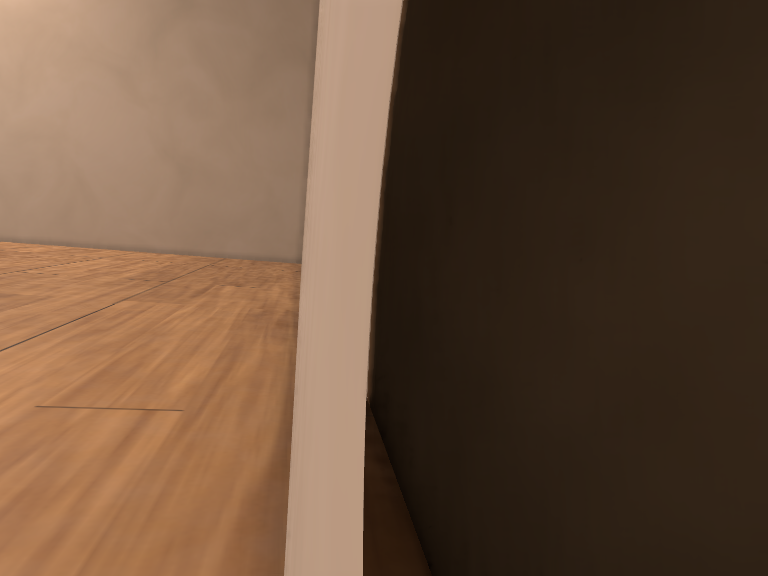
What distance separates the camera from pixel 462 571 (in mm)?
297

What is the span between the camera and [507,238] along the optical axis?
0.26m

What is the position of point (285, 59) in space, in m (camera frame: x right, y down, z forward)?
(-0.578, -1.340, 3.039)

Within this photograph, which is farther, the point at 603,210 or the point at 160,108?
the point at 160,108

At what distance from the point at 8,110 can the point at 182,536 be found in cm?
334.0

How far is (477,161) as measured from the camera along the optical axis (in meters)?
0.32

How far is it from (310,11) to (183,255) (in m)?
1.61

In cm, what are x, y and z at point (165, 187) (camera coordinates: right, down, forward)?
(-127.3, -58.6, 302.1)

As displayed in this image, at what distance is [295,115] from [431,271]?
2.91 metres

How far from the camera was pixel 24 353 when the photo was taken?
0.80 metres

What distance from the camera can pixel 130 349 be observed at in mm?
871

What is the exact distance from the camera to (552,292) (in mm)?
214

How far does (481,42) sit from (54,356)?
77.8 cm

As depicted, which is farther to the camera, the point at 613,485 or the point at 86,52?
the point at 86,52

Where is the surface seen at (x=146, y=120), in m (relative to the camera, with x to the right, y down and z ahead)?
(-1.358, -0.958, 2.963)

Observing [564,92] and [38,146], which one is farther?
[38,146]

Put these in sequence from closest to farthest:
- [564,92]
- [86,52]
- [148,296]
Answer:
[564,92]
[148,296]
[86,52]

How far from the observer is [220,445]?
0.53 metres

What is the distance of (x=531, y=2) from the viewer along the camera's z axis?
0.26 metres

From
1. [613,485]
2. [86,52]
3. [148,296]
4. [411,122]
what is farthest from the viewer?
[86,52]

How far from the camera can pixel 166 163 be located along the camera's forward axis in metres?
3.01

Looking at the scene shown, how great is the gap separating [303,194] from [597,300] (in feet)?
10.07

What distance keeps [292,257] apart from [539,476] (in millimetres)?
3041
